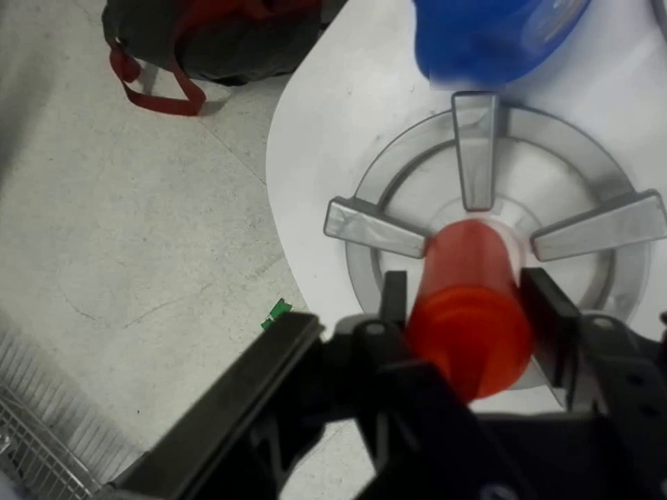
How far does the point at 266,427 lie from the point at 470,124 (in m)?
0.146

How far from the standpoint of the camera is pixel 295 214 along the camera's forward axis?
0.878ft

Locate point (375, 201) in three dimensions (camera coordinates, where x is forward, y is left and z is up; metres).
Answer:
(0.236, -0.020, 0.023)

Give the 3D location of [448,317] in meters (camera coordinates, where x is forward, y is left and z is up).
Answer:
(0.134, -0.031, -0.018)

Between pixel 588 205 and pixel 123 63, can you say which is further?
pixel 123 63

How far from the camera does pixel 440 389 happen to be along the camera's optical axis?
90 mm

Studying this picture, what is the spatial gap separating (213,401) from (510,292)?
0.085 m

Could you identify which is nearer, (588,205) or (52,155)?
(588,205)

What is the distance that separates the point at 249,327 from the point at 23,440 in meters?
0.577

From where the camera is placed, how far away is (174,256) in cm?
91.3

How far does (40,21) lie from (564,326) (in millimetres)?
1069

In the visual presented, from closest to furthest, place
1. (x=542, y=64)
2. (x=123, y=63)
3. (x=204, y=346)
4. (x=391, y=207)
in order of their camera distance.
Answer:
(x=542, y=64)
(x=391, y=207)
(x=123, y=63)
(x=204, y=346)

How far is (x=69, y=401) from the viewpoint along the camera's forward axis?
112.6 cm

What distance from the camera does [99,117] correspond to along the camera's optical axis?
92.2cm

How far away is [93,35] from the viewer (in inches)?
35.02

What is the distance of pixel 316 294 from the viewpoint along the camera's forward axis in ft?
0.902

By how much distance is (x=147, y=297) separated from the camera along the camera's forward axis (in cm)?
96.2

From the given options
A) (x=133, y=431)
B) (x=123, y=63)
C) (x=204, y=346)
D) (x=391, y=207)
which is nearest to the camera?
(x=391, y=207)

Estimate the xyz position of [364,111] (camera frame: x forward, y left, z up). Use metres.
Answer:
(0.236, -0.015, 0.064)

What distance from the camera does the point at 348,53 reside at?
232 millimetres

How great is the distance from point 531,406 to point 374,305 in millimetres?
90

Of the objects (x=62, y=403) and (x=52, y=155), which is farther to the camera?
(x=62, y=403)

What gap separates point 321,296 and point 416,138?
100 mm
